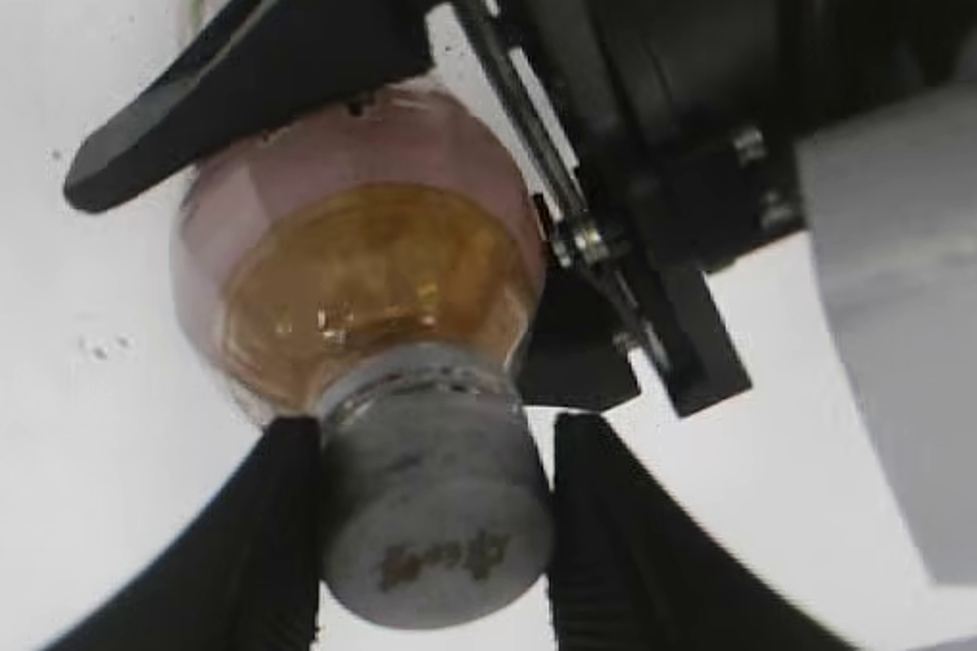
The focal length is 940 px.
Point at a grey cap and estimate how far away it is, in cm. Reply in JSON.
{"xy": [438, 519], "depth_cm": 10.7}
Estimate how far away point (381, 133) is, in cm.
14.1
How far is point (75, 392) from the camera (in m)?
0.343
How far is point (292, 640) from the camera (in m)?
0.098
